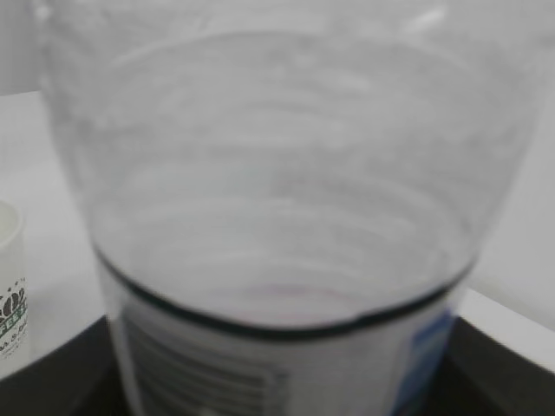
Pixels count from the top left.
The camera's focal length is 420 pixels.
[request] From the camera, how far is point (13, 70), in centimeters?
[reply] 75.9 cm
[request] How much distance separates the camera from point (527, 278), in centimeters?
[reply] 38.2 cm
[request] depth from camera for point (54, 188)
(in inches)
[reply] 20.9 in
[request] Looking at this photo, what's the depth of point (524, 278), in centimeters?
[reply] 38.5 cm
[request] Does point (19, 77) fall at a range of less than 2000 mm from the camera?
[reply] yes
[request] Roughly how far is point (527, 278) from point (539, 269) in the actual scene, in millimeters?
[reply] 14 mm
